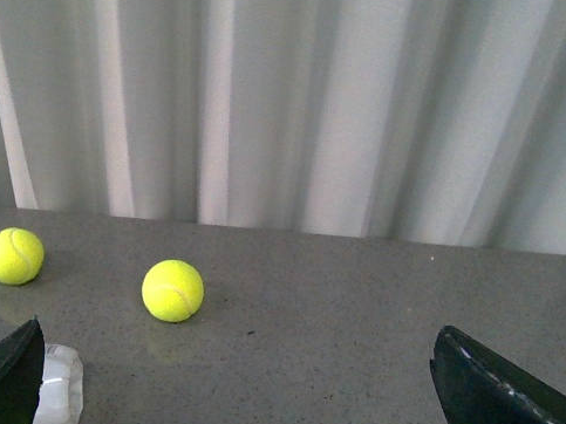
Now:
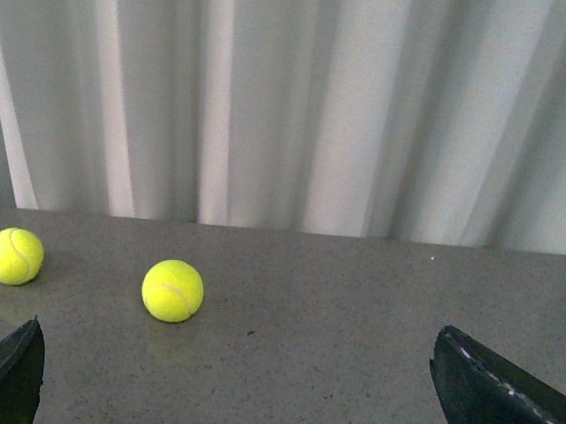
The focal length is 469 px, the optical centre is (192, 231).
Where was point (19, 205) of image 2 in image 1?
[19, 205]
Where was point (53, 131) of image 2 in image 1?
[53, 131]
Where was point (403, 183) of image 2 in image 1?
[403, 183]
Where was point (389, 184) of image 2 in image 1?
[389, 184]
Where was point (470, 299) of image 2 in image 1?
[470, 299]
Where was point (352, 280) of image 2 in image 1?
[351, 280]
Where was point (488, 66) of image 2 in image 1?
[487, 66]
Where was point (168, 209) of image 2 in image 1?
[168, 208]
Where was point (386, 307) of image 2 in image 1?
[385, 307]
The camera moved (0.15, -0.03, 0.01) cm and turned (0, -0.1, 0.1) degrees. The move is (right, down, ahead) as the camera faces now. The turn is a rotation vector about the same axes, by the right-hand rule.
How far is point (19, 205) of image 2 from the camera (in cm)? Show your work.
Same point in image 1: (19, 205)
Lens distortion: small
With the camera's turn undone = (19, 205) rotated by (0, 0.1, -0.1) degrees = (20, 205)
Parallax in x = 20 - 19 = 1 px, too small to triangulate
Estimated depth: about 74.0 cm
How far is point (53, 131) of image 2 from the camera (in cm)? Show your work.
Same point in image 1: (53, 131)
Lens distortion: small
With the camera's turn undone = (53, 131) rotated by (0, 0.1, -0.1) degrees = (54, 131)
Parallax in x = 54 - 53 = 1 px, too small to triangulate
Estimated depth: about 67.1 cm
